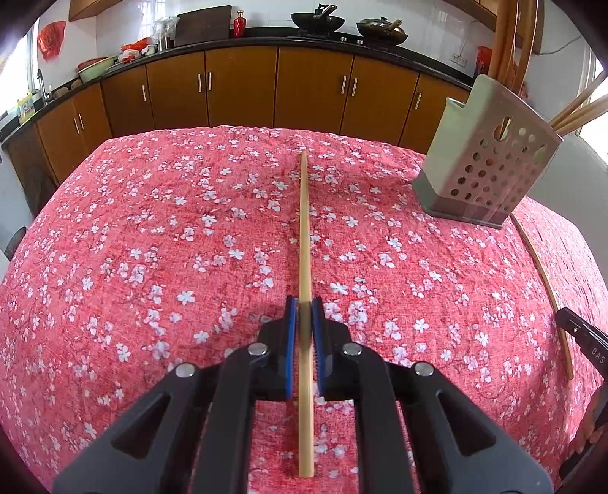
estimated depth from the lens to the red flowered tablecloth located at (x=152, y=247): 0.146 m
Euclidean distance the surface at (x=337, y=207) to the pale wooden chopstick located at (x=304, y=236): 0.050 m
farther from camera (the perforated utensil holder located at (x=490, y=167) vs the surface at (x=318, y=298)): The perforated utensil holder located at (x=490, y=167)
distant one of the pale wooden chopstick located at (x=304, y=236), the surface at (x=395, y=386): The pale wooden chopstick located at (x=304, y=236)
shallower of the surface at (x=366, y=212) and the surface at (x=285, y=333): The surface at (x=285, y=333)
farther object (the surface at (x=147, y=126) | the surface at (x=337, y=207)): The surface at (x=147, y=126)
